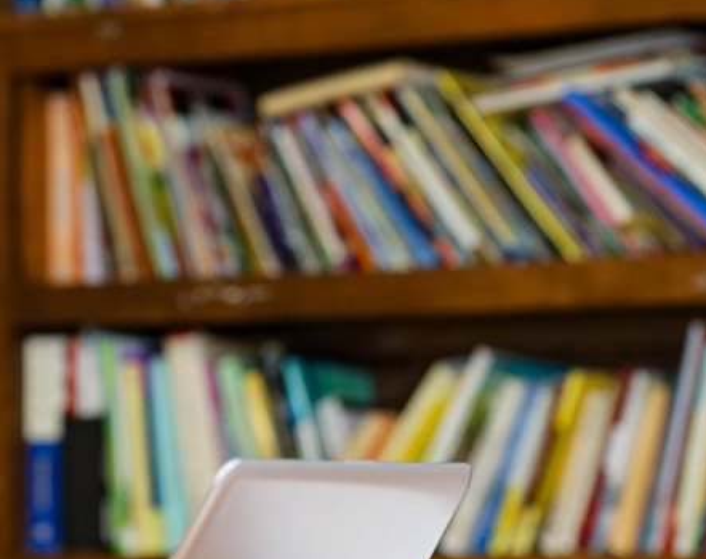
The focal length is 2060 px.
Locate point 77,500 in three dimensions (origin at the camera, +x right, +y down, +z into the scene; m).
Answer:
(-0.40, 0.32, 2.97)

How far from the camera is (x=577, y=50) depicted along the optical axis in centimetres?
283

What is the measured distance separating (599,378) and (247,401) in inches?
19.8

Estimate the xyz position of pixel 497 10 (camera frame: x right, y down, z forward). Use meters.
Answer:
(0.19, -0.36, 2.77)

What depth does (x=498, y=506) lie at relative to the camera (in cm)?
280

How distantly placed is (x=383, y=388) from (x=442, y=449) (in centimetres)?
21

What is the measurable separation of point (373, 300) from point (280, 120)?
0.33m

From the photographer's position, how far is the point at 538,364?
113 inches

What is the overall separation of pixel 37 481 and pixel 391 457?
0.55 meters

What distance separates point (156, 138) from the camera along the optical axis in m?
3.01

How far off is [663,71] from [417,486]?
173 centimetres

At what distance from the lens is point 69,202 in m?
3.06

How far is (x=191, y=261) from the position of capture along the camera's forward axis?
2.98 m

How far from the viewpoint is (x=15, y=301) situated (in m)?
3.00

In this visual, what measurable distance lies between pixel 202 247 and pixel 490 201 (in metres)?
0.44

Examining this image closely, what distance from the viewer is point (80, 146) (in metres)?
3.06

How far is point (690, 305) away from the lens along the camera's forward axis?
276 cm

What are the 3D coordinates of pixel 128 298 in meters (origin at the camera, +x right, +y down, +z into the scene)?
(-0.32, 0.03, 2.95)
